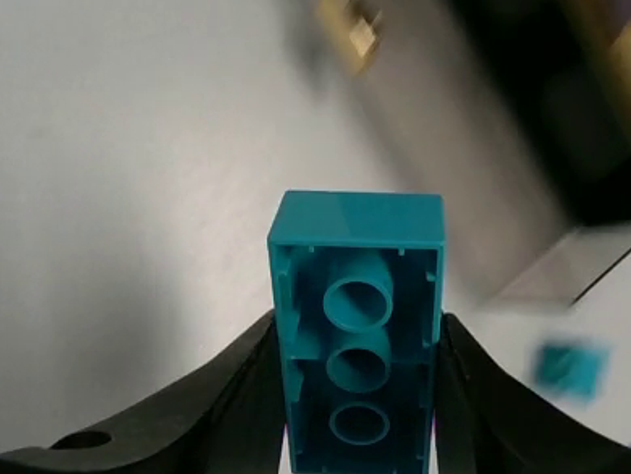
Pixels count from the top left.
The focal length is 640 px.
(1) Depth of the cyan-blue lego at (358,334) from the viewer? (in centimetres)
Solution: 12.3 centimetres.
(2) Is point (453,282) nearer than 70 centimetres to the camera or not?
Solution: Yes.
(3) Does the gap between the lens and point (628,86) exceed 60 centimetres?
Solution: No.
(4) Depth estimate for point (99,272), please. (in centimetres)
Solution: 29.1 centimetres.
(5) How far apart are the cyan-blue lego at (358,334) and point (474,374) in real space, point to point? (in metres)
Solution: 0.029 metres.
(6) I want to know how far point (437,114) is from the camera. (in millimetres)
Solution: 353 millimetres.
